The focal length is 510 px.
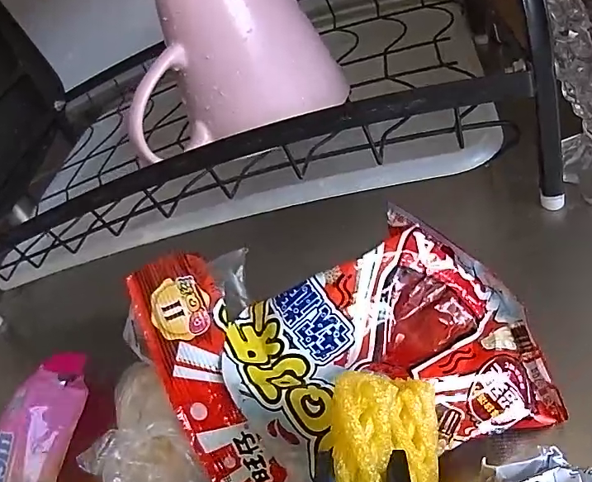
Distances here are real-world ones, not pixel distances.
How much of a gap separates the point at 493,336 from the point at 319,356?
0.198 feet

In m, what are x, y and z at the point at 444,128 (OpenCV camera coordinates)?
(0.070, -0.056, 0.236)

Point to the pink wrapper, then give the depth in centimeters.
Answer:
(26, 455), 20.9 centimeters

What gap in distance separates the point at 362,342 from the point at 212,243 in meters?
0.153

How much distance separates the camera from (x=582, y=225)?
207 mm

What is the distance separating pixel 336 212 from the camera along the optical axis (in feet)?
0.894

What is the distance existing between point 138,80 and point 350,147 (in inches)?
12.25

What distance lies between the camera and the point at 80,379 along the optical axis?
10.31 inches

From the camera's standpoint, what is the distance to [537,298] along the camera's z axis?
18.9 cm

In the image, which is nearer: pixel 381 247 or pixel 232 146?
pixel 381 247

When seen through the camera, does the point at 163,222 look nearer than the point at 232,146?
No

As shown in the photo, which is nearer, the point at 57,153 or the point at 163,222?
the point at 163,222

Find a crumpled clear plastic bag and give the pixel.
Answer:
(146, 455)

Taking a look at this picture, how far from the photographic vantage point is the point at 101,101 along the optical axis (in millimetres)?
481

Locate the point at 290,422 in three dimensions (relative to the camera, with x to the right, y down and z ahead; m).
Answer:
(-0.002, 0.058, 0.157)

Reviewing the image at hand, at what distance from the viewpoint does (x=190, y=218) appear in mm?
275

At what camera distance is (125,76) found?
46.4cm

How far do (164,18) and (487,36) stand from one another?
0.695 feet

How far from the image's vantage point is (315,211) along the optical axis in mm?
279

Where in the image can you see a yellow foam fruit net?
(373, 431)
